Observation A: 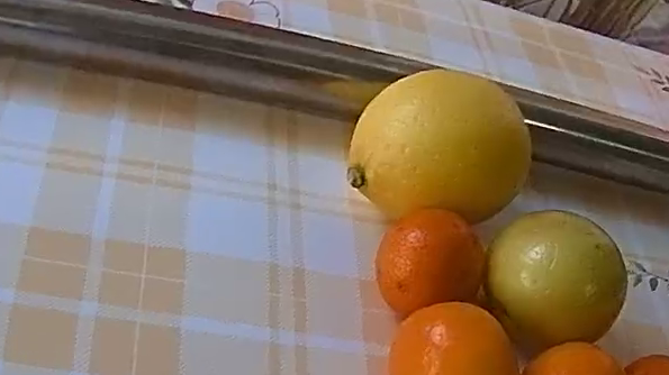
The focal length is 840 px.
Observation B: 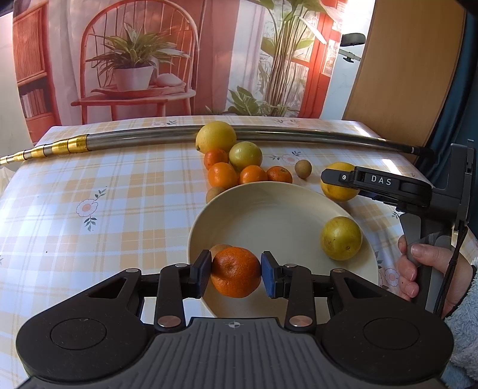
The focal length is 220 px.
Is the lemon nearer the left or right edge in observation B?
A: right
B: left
A
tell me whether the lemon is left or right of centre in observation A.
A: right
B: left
A
